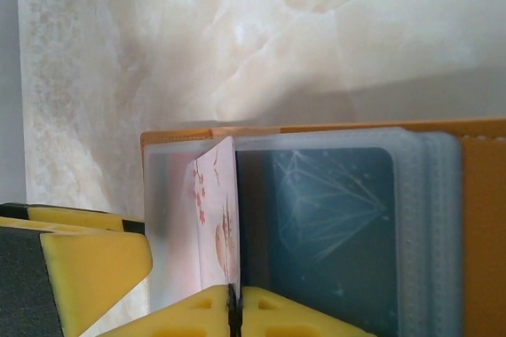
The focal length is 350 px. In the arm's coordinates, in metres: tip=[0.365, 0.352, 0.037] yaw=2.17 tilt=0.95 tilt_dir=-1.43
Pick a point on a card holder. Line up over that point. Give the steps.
Card holder: at (493, 210)
Going straight down, the gripper lands at: (297, 282)
Gap right in the picture ≈ 0.052 m
Gap up in the picture ≈ 0.031 m
Picture right, in the arm's axes = (cos(yaw), sin(yaw)) = (cos(2.17), sin(2.17)) = (-0.564, 0.826)
Picture up, in the arm's axes = (-sin(yaw), cos(yaw)) = (-0.826, -0.564)
Move = gap right · picture right + gap up · picture up = 0.052 · (-0.564, 0.826) + 0.031 · (-0.826, -0.564) = (-0.055, 0.025) m
Goal = tip + move = (0.365, 0.352) + (-0.055, 0.025) = (0.310, 0.377) m
Length of the move = √((-0.055)² + 0.025²) = 0.060 m
Lined up before the move (within 0.02 m)? 0.060 ≥ 0.02, so no
